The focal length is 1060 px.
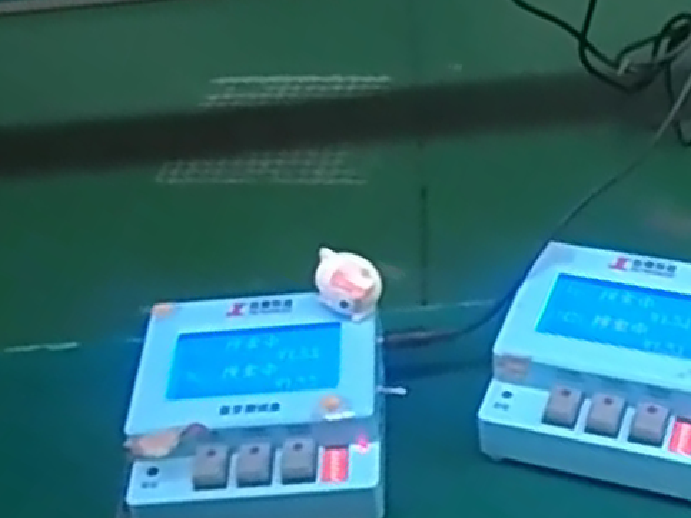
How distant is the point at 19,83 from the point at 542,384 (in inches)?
31.90

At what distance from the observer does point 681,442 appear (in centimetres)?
40.4

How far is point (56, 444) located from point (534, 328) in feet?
0.86

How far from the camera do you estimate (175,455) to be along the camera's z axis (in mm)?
425

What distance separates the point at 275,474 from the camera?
421mm

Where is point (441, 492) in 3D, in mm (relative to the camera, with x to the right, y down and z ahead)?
(41, 99, 439)

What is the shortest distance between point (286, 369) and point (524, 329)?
0.10 m

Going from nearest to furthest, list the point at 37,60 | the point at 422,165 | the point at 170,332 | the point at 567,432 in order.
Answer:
1. the point at 567,432
2. the point at 170,332
3. the point at 422,165
4. the point at 37,60

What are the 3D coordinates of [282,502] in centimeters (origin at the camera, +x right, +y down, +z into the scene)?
(-2.5, 9.9, 42.4)

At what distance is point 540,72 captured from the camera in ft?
2.25

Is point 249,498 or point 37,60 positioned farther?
point 37,60

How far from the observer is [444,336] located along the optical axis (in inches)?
18.70

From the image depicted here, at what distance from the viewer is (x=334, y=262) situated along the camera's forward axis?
0.45 m

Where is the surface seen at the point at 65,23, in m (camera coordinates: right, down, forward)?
(-0.260, -0.218, 1.042)

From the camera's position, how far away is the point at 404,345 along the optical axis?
475 mm

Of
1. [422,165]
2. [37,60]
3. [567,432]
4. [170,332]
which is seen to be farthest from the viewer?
[37,60]

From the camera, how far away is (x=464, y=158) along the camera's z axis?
0.64 m

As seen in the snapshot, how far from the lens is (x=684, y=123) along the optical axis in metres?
0.61

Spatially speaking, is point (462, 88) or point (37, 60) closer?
point (462, 88)

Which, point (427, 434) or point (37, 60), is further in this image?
point (37, 60)

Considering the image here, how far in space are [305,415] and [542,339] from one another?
4.11 inches

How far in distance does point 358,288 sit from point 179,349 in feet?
0.27

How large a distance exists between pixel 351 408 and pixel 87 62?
0.81m
